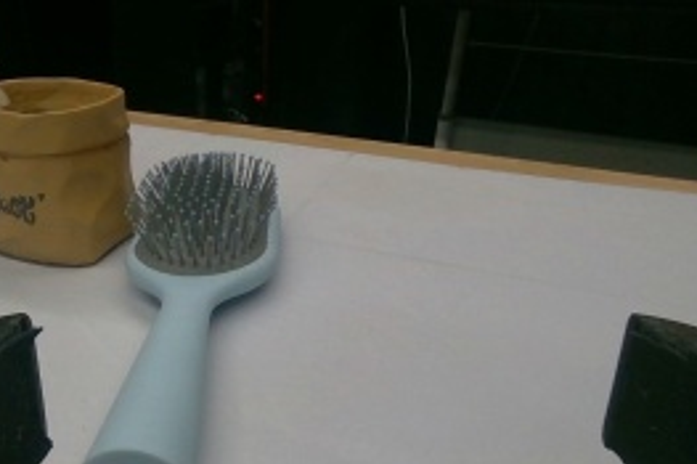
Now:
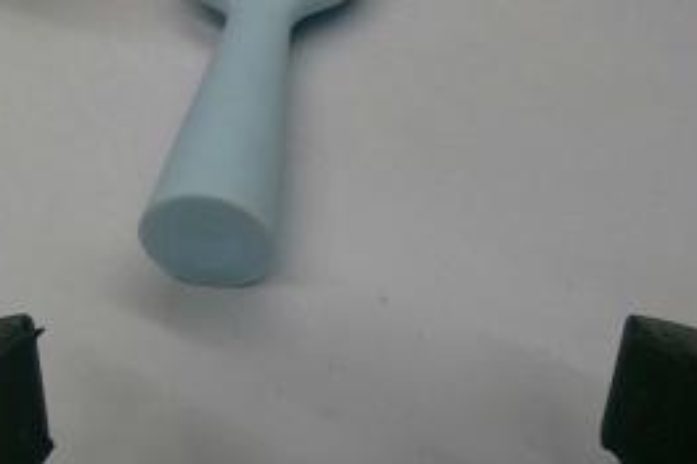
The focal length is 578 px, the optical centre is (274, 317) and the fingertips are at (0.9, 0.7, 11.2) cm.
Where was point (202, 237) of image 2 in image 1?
out of view
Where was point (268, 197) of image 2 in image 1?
[187, 451]
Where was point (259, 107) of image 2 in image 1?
[181, 376]
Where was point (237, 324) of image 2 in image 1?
out of view
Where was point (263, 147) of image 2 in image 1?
[183, 408]
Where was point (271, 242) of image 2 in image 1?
out of view
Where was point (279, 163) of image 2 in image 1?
[197, 420]
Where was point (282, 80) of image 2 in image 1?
[202, 355]
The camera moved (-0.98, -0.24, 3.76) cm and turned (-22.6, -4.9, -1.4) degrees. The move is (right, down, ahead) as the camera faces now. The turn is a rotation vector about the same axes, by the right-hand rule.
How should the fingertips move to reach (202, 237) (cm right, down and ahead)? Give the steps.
In image 1: out of view, so can't triangulate
Depth ≈ 12.8 cm
Right of the camera = (x − centre x) × depth / focal length = (202 − 274) × 12.8 / 578 = -1.6 cm
Down from the camera = (y − centre y) × depth / focal length = (237 − 317) × 12.8 / 578 = -1.8 cm
From the fingertips = (right, down, depth) − fingertips = (-1.6, -1.8, 12.8) − (0.9, 0.7, 11.2) = (-2.5, -2.5, 1.6) cm
Between the fingers? no
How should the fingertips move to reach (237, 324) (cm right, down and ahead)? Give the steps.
In image 1: out of view, so can't triangulate
Depth ≈ 13.5 cm
Right of the camera = (x − centre x) × depth / focal length = (237 − 274) × 13.5 / 578 = -0.9 cm
Down from the camera = (y − centre y) × depth / focal length = (324 − 317) × 13.5 / 578 = 0.2 cm
From the fingertips = (right, down, depth) − fingertips = (-0.9, 0.2, 13.5) − (0.9, 0.7, 11.2) = (-1.8, -0.5, 2.3) cm
Between the fingers? no
